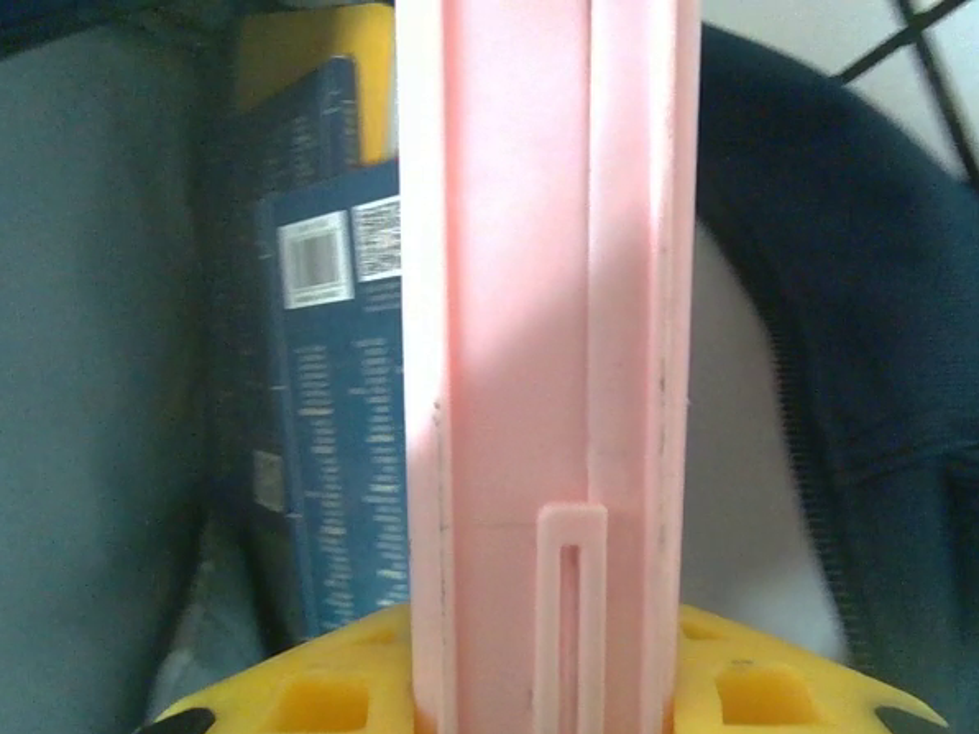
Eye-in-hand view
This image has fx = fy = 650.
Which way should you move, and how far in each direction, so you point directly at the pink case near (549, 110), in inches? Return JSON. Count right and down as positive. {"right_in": 0.0, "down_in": -2.7}
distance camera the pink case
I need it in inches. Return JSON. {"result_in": 2.3}
